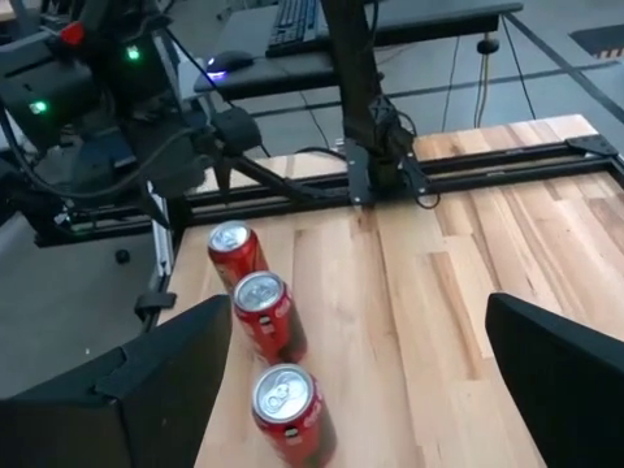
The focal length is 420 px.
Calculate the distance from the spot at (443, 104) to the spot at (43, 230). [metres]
About 2.361 metres, straight-line.

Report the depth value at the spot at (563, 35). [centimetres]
Somewhere near 311.4 centimetres.

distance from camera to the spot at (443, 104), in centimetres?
It's roughly 256.9 centimetres from the lens.

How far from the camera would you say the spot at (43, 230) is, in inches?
Roughly 29.8 inches from the viewpoint.

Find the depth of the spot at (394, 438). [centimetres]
43.9 centimetres, roughly.

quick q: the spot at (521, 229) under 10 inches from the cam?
no

